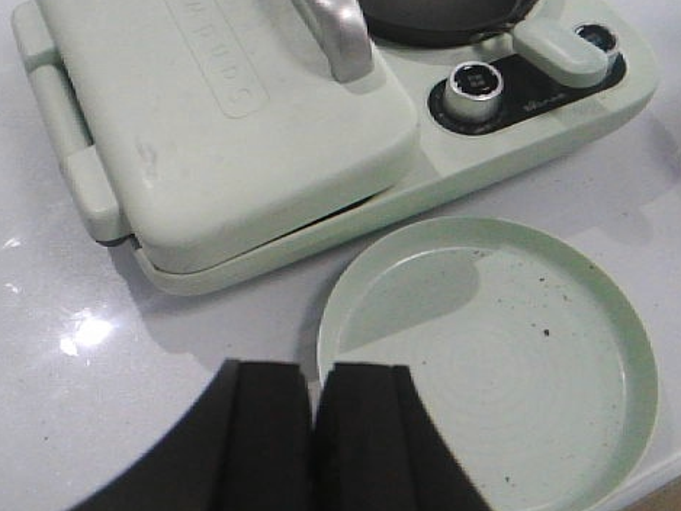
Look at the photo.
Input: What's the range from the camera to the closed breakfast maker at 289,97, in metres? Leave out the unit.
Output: 0.385
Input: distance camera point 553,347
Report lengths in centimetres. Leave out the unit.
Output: 41.8
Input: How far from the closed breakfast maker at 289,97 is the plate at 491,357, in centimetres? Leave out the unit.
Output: 18.6
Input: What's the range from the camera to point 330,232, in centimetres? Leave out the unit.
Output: 40.5
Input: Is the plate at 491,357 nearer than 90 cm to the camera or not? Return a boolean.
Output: true
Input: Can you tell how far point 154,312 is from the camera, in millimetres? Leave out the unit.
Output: 432
